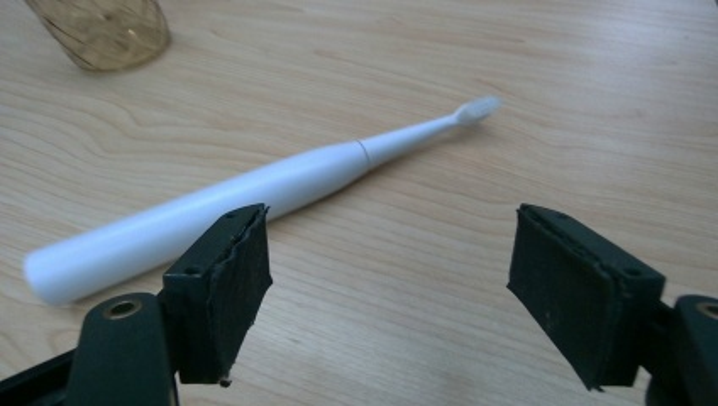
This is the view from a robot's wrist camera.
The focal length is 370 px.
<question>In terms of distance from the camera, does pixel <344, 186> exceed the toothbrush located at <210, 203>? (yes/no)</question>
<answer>Yes.</answer>
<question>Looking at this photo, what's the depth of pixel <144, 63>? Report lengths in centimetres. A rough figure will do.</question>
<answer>Approximately 26 centimetres.</answer>
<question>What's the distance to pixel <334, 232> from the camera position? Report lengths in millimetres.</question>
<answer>Approximately 175 millimetres.</answer>
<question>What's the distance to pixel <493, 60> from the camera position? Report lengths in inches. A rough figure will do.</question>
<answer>Approximately 10 inches.</answer>
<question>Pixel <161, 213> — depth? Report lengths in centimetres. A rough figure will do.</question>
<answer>Approximately 16 centimetres.</answer>
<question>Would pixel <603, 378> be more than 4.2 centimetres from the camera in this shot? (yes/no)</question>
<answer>Yes.</answer>
